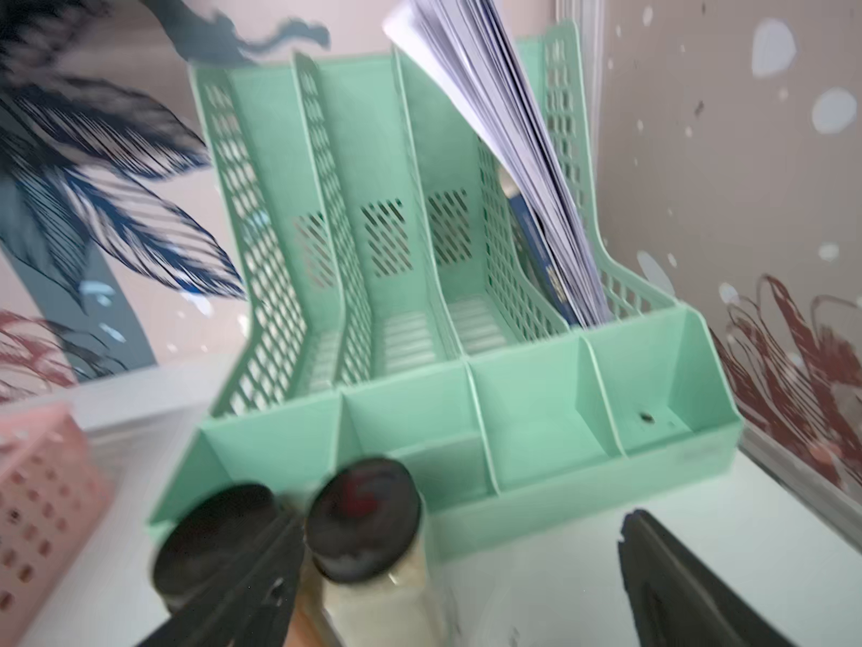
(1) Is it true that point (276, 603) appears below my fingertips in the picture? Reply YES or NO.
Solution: YES.
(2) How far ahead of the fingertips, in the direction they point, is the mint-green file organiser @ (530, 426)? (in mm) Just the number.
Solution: 153
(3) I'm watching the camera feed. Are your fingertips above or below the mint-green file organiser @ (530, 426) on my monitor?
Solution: Below.
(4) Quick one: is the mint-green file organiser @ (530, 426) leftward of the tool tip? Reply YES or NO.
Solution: NO.
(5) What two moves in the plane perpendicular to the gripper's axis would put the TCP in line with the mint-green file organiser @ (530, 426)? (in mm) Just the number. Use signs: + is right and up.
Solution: 52, -103
